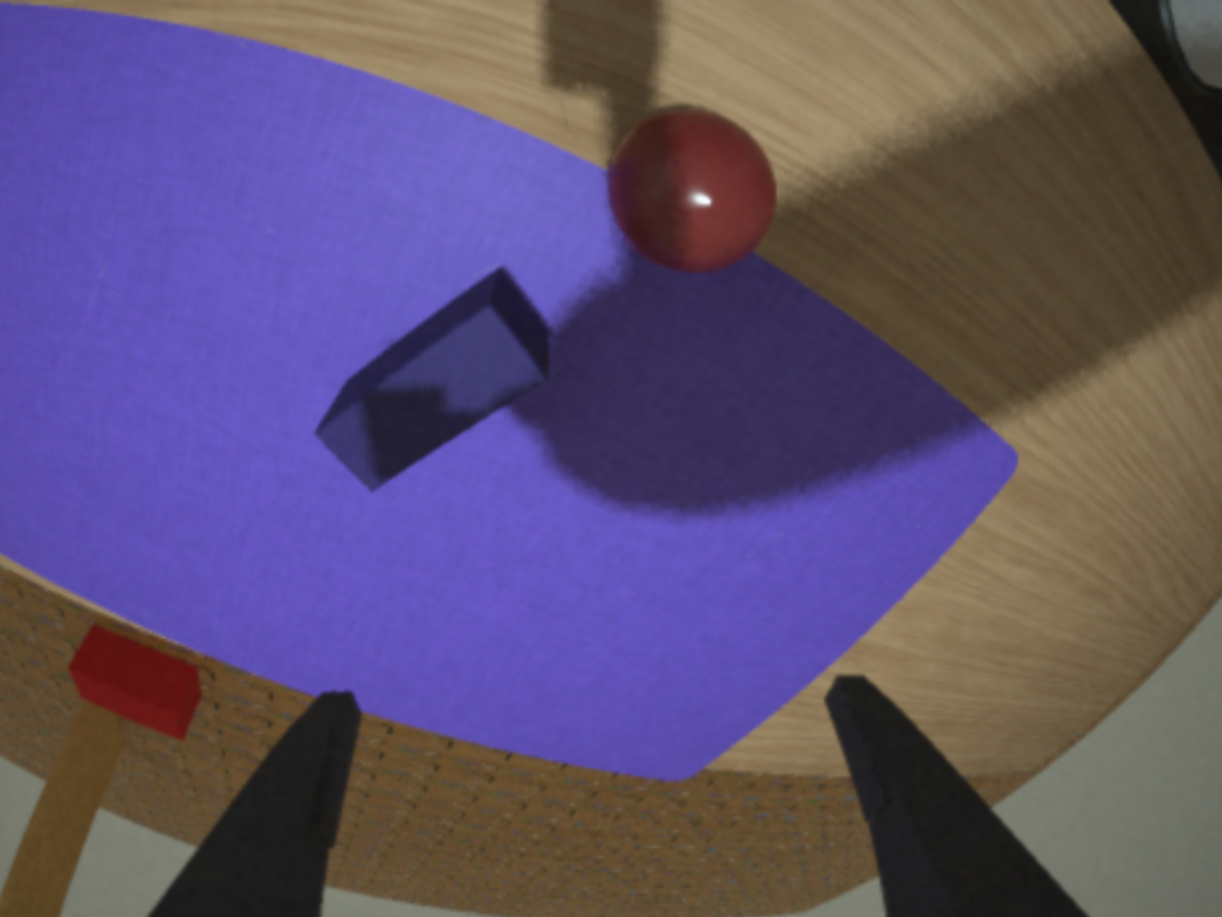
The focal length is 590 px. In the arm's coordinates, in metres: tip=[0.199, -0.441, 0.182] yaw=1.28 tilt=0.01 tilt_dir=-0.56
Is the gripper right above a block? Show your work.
Block: at (438, 382)
Going straight down, the gripper lands at: (569, 353)
Error right in the image ≈ -0.046 m
Error up in the image ≈ 0.009 m, ignoring height (the point only appears below the landing spot because of the viewpoint)
Image right, in the arm's axes = (cos(yaw), sin(yaw)) = (cos(1.28), sin(1.28)) = (0.287, 0.958)
Image up, in the arm's axes = (-sin(yaw), cos(yaw)) = (-0.958, 0.287)
Move = error right * image right + error up * image up = -0.046 * (0.287, 0.958) + 0.009 * (-0.958, 0.287) = (-0.022, -0.041) m
Target = tip + move = (0.199, -0.441) + (-0.022, -0.041) = (0.177, -0.482) m
Length of the move = sqrt((-0.022)^2 + (-0.041)^2) = 0.047 m
Lined up (within 0.02 m)? 0.047 >= 0.02, so no
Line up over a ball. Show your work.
Ball: at (693, 192)
Going straight down, the gripper lands at: (569, 353)
Error right in the image ≈ 0.033 m
Error up in the image ≈ 0.076 m
Image right, in the arm's axes = (cos(yaw), sin(yaw)) = (cos(1.28), sin(1.28)) = (0.287, 0.958)
Image up, in the arm's axes = (-sin(yaw), cos(yaw)) = (-0.958, 0.287)
Move = error right * image right + error up * image up = 0.033 * (0.287, 0.958) + 0.076 * (-0.958, 0.287) = (-0.063, 0.053) m
Target = tip + move = (0.199, -0.441) + (-0.063, 0.053) = (0.136, -0.388) m
Length of the move = sqrt((-0.063)^2 + 0.053^2) = 0.082 m
Lined up before moving (within 0.02 m)? 0.082 >= 0.02, so no
